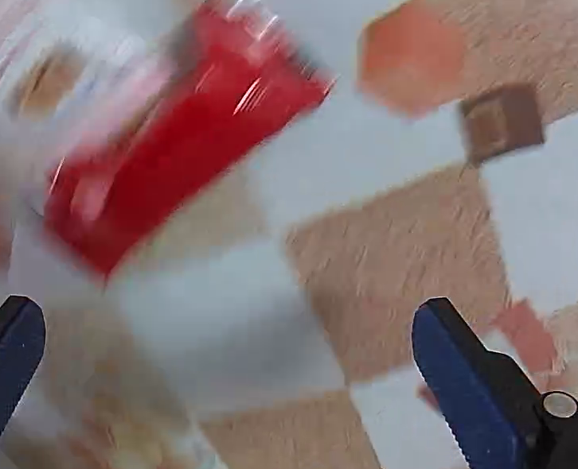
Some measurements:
Checking: how far is the point at column 251, row 238 from my camera right now?
From the lens, the point at column 251, row 238 is about 18 cm away.
Checking: how far is the point at column 52, row 372 from my camera right now?
From the lens, the point at column 52, row 372 is about 22 cm away.
Checking: how far is the point at column 368, row 344 from my camera right now?
From the lens, the point at column 368, row 344 is about 19 cm away.
Checking: how far is the point at column 144, row 416 from my camera right now?
From the lens, the point at column 144, row 416 is about 22 cm away.
Checking: how far is the point at column 277, row 283 from my camera right now?
From the lens, the point at column 277, row 283 is about 19 cm away.
Checking: how far is the point at column 495, row 162 from my camera right now?
From the lens, the point at column 495, row 162 is about 16 cm away.
Camera-to-point at column 340, row 267 range?
The point at column 340, row 267 is at a depth of 18 cm.
